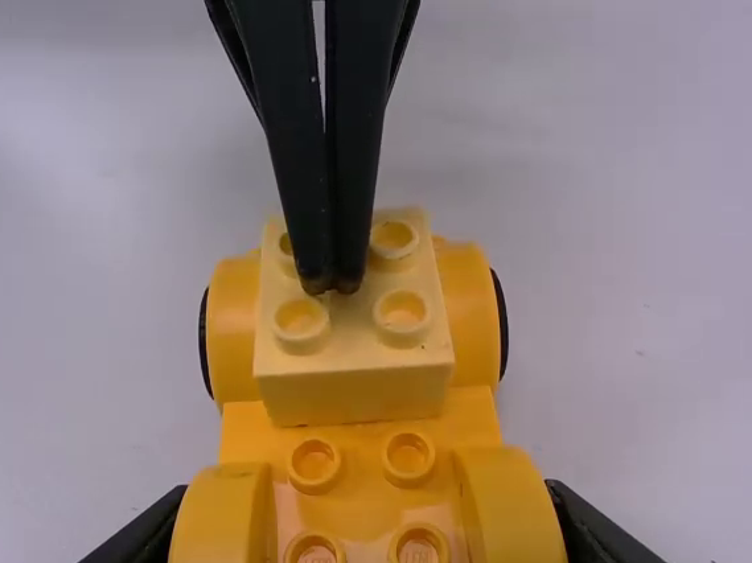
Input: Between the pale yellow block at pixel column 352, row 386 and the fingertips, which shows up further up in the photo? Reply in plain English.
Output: The pale yellow block at pixel column 352, row 386 is further up in the photo.
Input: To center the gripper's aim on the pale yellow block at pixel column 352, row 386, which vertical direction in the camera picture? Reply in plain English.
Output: Pointing the TCP at the pale yellow block at pixel column 352, row 386 means moving it in the image up.
